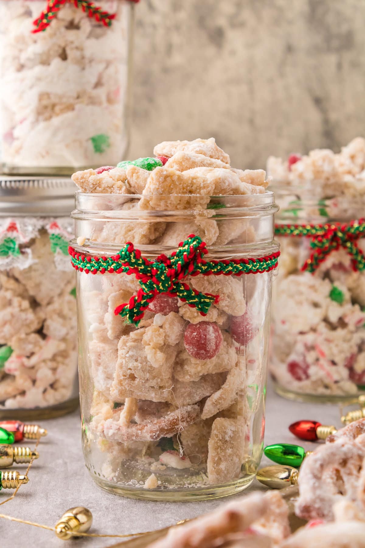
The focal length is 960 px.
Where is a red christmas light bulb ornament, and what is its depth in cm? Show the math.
Location: (311, 430)
Edge pixels: (289, 428), (336, 431)
Apparent size = sqrt((336 - 289)^2 + (431 - 428)^2) = 47 px
True size: about 2.4 cm
Distance = focal length * true size / apparent size = 960 * 2.4 / 47 = 49.0 cm
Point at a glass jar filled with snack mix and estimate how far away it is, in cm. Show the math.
Location: (174, 322)
Edge pixels: (171, 497), (179, 141)
Apparent size = sqrt((179 - 171)^2 + (497 - 141)^2) = 356 px
True size: about 15.1 cm
Distance = focal length * true size / apparent size = 960 * 15.1 / 356 = 40.7 cm
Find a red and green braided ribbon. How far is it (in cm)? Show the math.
Location: (168, 273)
Edge pixels: (78, 270), (277, 265)
Apparent size = sqrt((277 - 78)^2 + (270 - 265)^2) = 199 px
True size: about 8.2 cm
Distance = focal length * true size / apparent size = 960 * 8.2 / 199 = 39.6 cm
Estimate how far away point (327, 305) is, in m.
0.54
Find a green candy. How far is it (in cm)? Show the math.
Location: (141, 163)
Edge pixels: (116, 164), (162, 163)
Apparent size = sqrt((162 - 116)^2 + (164 - 163)^2) = 46 px
True size: about 2.0 cm
Distance = focal length * true size / apparent size = 960 * 2.0 / 46 = 41.7 cm
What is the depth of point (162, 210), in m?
0.40
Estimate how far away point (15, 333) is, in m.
0.52
